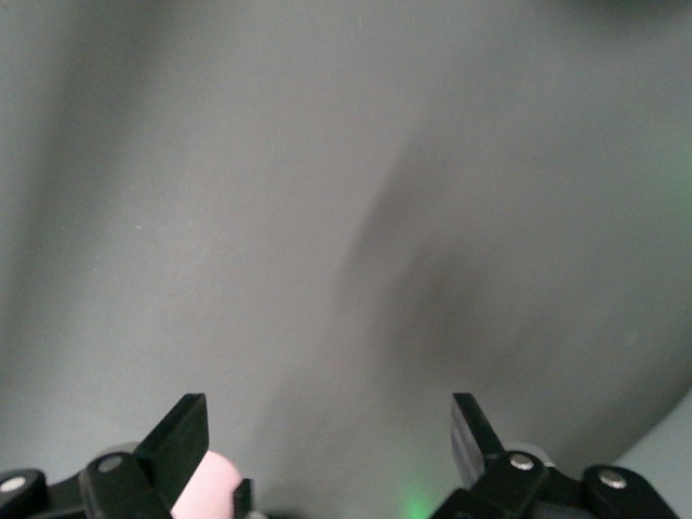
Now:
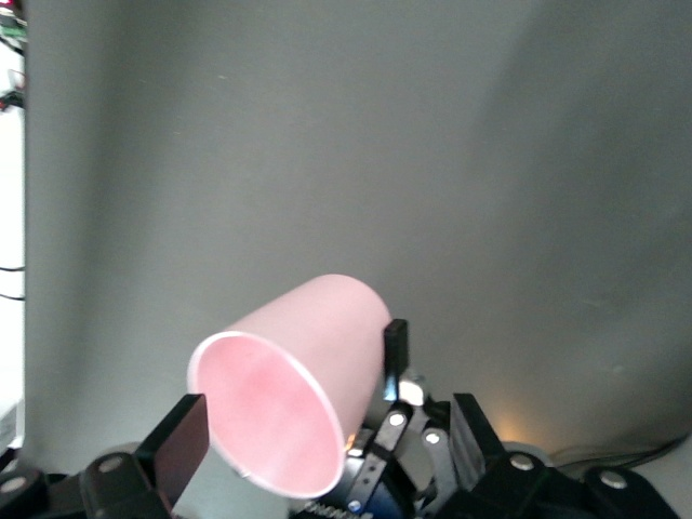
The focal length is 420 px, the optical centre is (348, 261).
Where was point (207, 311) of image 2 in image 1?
[122, 422]
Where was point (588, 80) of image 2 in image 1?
[437, 235]
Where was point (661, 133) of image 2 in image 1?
[495, 272]
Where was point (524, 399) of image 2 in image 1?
[421, 483]
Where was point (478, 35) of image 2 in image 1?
[350, 202]
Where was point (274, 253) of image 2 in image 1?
[187, 368]
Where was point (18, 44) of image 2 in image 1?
out of view
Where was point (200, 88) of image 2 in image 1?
[118, 235]
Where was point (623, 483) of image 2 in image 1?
on the gripper
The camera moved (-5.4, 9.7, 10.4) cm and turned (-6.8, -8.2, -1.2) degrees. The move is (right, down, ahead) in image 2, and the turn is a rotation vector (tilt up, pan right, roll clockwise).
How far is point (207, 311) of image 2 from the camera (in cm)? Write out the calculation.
Same point in image 1: (122, 422)
Lens distortion: small
With the camera's turn undone = (122, 422) rotated by (6.8, 8.2, 1.2) degrees = (198, 355)
Disparity in y = 355 - 311 = 44 px
Pixels from centre = 355 - 261 = 94 px
Depth = (focal length * move down - pixels from centre * move ahead) / disparity = (420 * 9.7 - 94 * 10.4) / 44 = (4074 - 977.6) / 44 = 3096.4 / 44 = 70.4 cm
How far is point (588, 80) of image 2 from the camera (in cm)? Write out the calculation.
Same point in image 1: (437, 235)
Lens distortion: small
With the camera's turn undone = (437, 235) rotated by (6.8, 8.2, 1.2) degrees = (505, 185)
Disparity in y = 185 - 80 = 105 px
Pixels from centre = 185 - 261 = -76 px
Depth = (focal length * move down - pixels from centre * move ahead) / disparity = (420 * 9.7 - (-76) * 10.4) / 105 = (4074 - (-790.4)) / 105 = 4864.4 / 105 = 46.3 cm
